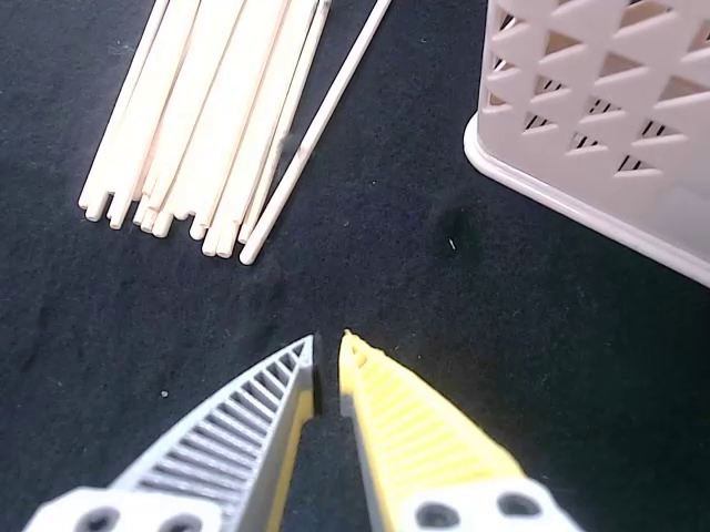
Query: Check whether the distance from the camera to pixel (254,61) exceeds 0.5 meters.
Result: no
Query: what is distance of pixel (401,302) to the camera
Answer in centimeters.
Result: 18 centimeters
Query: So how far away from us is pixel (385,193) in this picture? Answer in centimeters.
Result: 19 centimeters
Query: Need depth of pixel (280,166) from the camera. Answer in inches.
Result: 8 inches
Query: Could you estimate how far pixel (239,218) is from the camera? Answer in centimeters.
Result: 20 centimeters
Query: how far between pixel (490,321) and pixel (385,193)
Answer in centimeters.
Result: 6 centimeters
